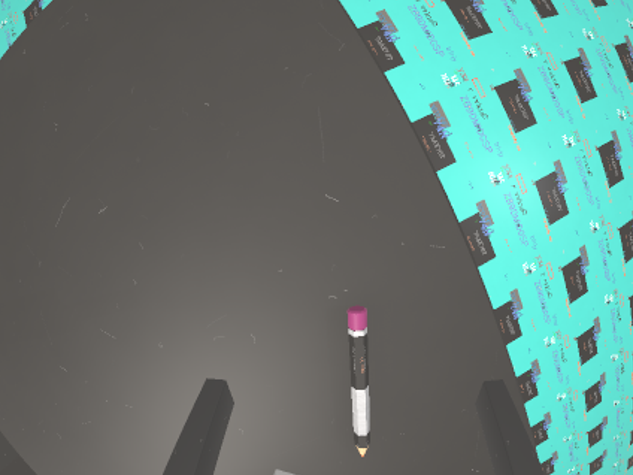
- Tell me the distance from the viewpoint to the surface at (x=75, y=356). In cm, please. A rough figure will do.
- Roughly 20 cm.
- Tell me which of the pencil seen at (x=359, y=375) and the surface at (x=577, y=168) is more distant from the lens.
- Probably the surface at (x=577, y=168).
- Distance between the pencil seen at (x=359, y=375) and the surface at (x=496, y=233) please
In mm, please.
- Straight line: 1116 mm.
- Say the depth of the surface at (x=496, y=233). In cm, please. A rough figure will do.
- Close to 111 cm.
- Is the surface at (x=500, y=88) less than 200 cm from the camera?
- yep
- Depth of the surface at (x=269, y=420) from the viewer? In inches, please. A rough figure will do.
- It's about 8 in away.
